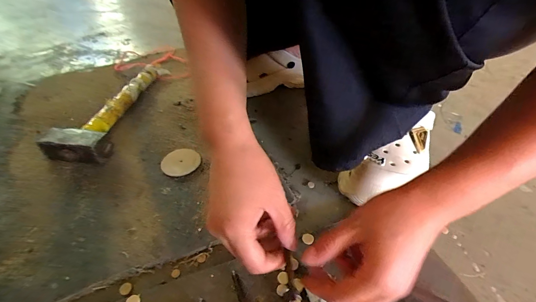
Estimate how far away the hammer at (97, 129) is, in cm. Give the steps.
Opposite edges: (42, 151), (165, 71)
Real span across the view ~ 27.3 cm
Span in pixels = sqrt((165 - 42)**2 + (151 - 71)**2) = 147 px
Focal length ~ 280 px
Distance from the camera = focal length * real span / span in pixels = 280 * 27.3 / 147 = 52.0 cm
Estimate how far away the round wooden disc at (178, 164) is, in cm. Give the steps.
Opposite edges: (160, 167), (201, 158)
Real span across the view ~ 6.6 cm
Span in pixels = sqrt((201 - 160)**2 + (167 - 158)**2) = 42 px
Distance from the camera = focal length * real span / span in pixels = 280 * 6.6 / 42 = 44.0 cm
